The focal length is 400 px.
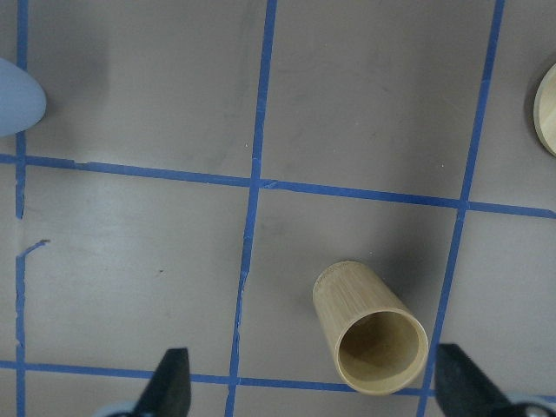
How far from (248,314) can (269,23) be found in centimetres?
31.8

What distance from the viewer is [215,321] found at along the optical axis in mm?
469

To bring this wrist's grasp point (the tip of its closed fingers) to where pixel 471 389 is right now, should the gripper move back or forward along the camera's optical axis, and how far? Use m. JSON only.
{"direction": "back", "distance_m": 0.042}

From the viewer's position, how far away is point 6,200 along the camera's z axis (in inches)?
16.86

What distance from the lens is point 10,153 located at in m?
0.42

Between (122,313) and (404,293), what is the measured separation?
326 millimetres

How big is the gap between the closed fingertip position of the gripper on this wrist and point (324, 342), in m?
0.34

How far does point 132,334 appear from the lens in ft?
1.53

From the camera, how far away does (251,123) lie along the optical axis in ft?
1.41

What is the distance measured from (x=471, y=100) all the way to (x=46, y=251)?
0.49 meters

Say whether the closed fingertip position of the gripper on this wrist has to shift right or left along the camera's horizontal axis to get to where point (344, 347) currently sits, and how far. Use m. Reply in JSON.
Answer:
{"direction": "right", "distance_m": 0.054}

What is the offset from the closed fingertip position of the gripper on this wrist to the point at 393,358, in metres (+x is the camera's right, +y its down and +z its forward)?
(0.099, 0.089, 0.235)

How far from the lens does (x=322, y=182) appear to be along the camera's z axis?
1.461 feet

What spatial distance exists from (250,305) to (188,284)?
7.5cm

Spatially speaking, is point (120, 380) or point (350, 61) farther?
point (120, 380)

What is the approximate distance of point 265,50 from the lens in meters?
0.42

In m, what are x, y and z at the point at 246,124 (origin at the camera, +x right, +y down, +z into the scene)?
(-0.036, -0.089, 0.429)

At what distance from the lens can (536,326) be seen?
495mm

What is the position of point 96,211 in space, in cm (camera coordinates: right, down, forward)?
(-19.8, 0.3, 43.6)

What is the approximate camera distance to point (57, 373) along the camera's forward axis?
46.9 cm

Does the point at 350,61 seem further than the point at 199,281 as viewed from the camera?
No

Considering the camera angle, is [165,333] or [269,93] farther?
[165,333]

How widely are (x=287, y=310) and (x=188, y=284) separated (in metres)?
0.12

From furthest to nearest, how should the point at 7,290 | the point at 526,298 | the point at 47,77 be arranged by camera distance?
the point at 526,298 > the point at 7,290 > the point at 47,77

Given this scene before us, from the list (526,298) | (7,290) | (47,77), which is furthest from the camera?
(526,298)

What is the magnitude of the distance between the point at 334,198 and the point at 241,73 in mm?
166

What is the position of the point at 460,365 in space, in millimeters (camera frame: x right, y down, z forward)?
(57, 50, 127)
